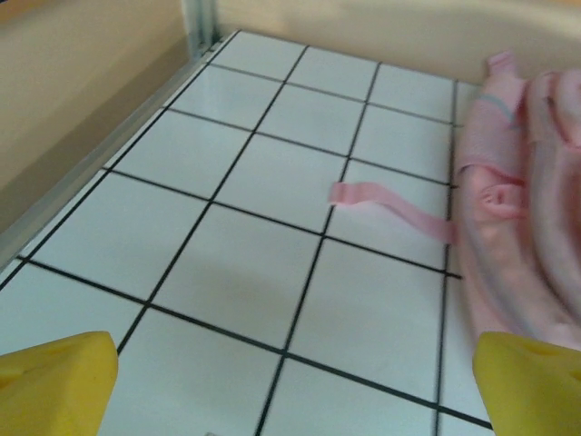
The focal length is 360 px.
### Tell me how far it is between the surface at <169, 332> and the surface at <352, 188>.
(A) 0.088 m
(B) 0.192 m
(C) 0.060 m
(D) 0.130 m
(B) 0.192 m

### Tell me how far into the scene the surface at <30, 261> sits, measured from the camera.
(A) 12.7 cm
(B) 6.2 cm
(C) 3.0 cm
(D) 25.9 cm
(D) 25.9 cm

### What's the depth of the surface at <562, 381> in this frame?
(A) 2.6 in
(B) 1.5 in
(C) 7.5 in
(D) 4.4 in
(A) 2.6 in

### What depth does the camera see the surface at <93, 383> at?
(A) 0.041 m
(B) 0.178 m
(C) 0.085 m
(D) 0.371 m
(C) 0.085 m

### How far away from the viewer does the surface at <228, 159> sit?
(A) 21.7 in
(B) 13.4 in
(B) 13.4 in

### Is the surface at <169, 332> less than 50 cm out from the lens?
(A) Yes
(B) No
(A) Yes

